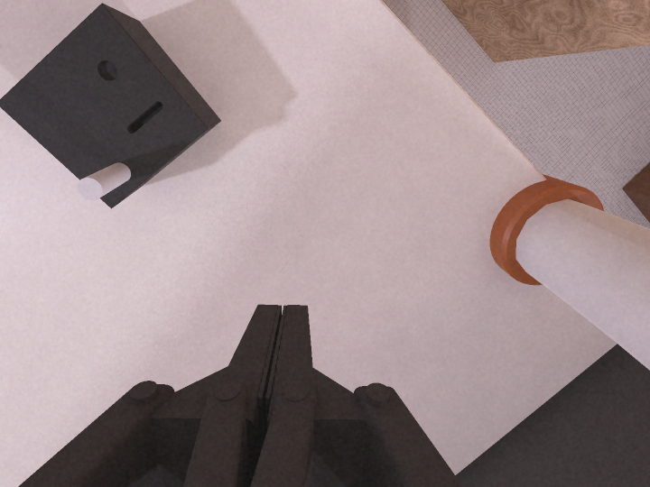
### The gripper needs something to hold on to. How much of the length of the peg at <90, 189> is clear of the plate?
Around 3.6 cm

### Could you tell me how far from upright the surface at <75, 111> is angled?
Around 90°

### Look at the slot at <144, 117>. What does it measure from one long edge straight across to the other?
Around 0.4 cm

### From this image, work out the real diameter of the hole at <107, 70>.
Around 0.9 cm

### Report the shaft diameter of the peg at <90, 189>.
Around 1.1 cm

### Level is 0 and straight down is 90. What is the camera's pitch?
Around 65°

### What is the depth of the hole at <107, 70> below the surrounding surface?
Around 0.3 cm

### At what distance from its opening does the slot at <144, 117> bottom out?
Around 0.6 cm

